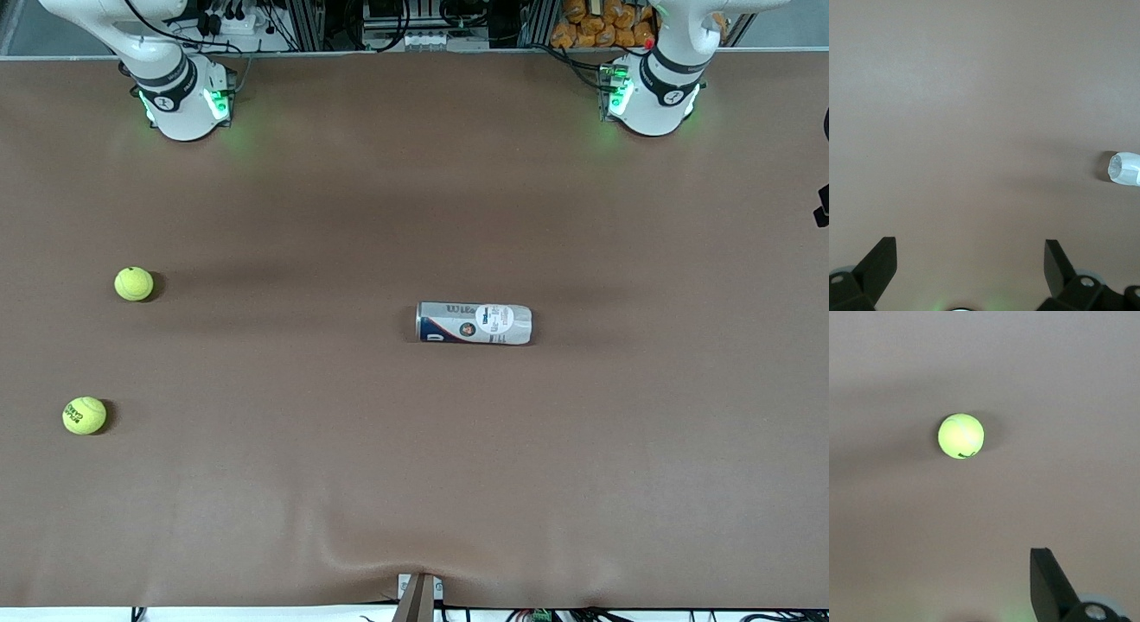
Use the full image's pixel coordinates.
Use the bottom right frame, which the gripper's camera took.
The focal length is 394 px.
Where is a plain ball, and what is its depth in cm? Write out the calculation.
Pixel: (959, 436)
Edges: (937, 436), (984, 436)
Size in pixels = 984 - 937 = 47 px
True size ≈ 6.8 cm
Distance = focal length × true size / size in pixels = 394 × 6.8 / 47 = 57.0 cm
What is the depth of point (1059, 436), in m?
0.618
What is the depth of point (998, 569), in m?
0.680
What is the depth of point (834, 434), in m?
0.631
